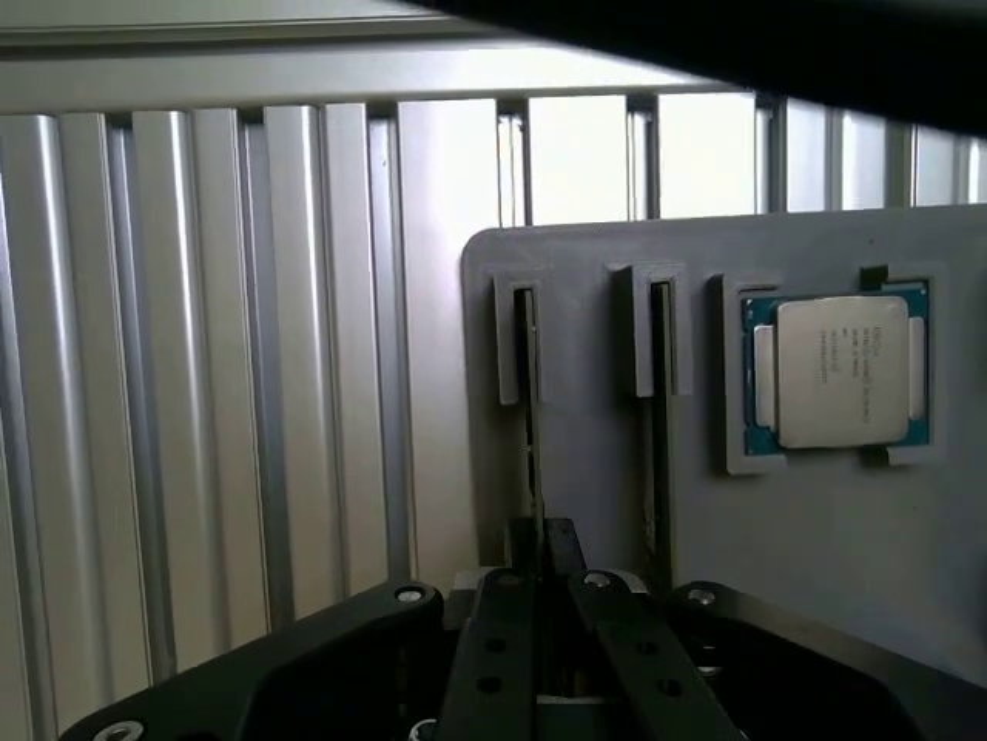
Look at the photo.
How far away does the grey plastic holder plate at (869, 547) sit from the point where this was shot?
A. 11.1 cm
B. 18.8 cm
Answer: B
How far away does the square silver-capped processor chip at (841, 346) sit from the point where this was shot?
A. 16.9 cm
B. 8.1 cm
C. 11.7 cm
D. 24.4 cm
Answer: A
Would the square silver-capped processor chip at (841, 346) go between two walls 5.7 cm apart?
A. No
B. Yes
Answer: B
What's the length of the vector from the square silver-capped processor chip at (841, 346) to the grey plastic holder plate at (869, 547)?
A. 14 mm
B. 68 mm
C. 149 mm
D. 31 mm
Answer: B
